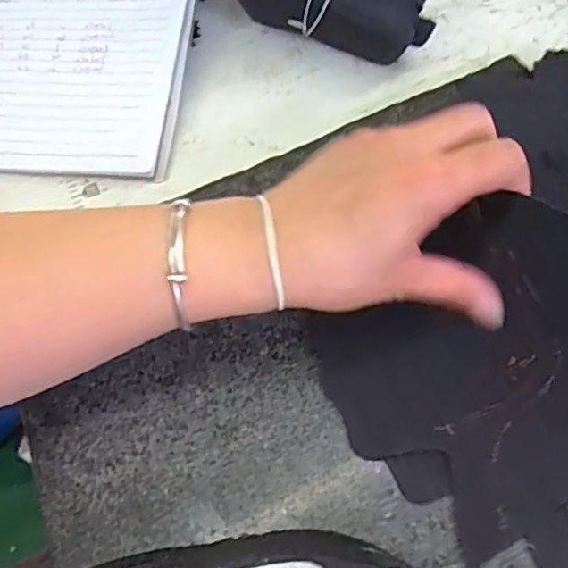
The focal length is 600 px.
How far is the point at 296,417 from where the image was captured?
0.310 meters

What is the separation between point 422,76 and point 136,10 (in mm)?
225

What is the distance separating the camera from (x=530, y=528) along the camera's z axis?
0.899 feet

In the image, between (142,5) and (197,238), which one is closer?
(197,238)

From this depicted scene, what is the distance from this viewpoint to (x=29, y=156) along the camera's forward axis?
42.1 centimetres

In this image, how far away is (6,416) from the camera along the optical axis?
1040 mm

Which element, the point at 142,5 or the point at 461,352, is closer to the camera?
the point at 461,352

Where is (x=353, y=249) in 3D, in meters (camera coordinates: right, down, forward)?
(0.030, -0.015, 0.261)

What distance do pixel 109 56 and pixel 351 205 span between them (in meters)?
0.283

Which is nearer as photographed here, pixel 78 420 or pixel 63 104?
pixel 78 420

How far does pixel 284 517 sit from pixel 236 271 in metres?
0.118

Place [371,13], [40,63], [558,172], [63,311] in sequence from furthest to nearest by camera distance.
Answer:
[40,63] → [371,13] → [558,172] → [63,311]

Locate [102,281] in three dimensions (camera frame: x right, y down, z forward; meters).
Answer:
(-0.076, -0.001, 0.255)

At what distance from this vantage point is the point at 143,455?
1.013 ft

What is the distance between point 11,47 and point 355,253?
347mm

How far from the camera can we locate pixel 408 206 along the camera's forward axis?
0.256 m

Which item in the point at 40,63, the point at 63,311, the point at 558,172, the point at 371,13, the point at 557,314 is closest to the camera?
the point at 63,311

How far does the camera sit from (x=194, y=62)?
1.539 feet

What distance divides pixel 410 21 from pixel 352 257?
23.2 centimetres

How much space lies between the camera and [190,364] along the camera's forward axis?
330 mm

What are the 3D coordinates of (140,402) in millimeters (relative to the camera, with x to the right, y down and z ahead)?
(-74, 61, 322)

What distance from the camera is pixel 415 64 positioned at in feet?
1.461

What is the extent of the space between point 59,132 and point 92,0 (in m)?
0.120
